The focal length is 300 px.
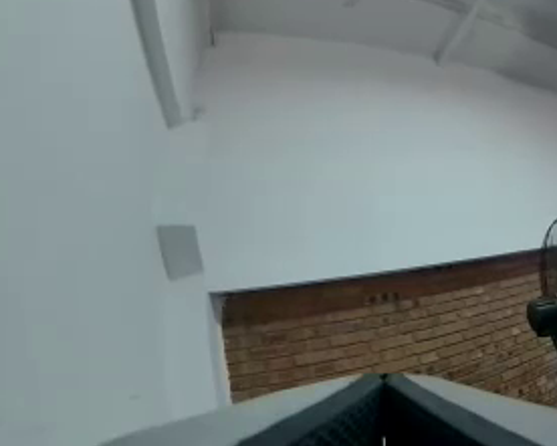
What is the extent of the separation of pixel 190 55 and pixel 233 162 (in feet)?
2.001

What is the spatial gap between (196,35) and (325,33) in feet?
3.062

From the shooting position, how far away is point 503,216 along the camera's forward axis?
4.950ft

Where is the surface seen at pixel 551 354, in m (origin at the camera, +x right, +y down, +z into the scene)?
(1.627, 0.855, 1.278)

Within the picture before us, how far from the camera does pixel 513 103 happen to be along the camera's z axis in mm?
1983

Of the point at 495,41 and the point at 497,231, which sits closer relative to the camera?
the point at 497,231

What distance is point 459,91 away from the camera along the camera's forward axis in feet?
6.389

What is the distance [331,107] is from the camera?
1754mm

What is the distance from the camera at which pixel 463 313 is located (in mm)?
1414

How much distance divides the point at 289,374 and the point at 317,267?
0.506 meters

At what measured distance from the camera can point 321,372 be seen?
132.0 centimetres

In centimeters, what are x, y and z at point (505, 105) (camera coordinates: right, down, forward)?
(181.6, -102.2, 194.9)

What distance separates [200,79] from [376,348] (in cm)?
178.6

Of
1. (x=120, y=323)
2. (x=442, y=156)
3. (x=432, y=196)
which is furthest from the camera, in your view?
(x=442, y=156)

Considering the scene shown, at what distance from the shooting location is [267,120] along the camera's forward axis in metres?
1.685

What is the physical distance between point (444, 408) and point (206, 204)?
1455 millimetres

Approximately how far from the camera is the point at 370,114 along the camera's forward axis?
175.6 centimetres

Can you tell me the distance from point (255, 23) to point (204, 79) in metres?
0.591

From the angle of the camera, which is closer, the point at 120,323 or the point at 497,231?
the point at 120,323

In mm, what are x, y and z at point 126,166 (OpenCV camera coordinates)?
(-474, -169, 951)

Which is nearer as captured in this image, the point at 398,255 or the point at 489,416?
the point at 489,416

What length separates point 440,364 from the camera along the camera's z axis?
1308 millimetres

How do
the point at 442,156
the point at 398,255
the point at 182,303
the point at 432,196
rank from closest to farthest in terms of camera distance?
1. the point at 182,303
2. the point at 398,255
3. the point at 432,196
4. the point at 442,156
